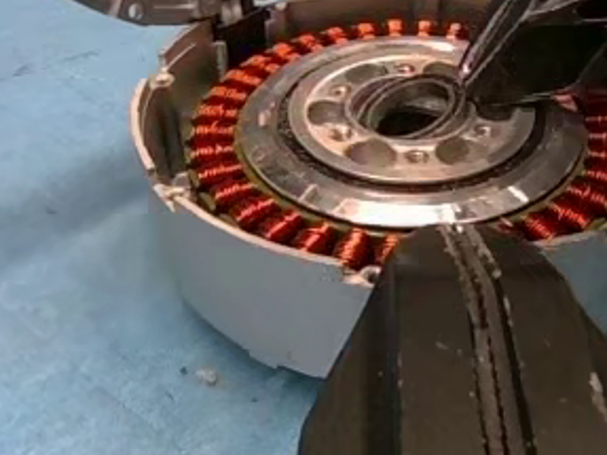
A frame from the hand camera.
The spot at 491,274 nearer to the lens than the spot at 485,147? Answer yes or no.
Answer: yes
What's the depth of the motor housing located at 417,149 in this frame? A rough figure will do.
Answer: 137 millimeters
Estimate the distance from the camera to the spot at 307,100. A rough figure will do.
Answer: 148 millimeters
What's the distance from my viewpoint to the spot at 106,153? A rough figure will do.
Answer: 187 millimeters
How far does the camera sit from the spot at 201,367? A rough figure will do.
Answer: 138 millimeters
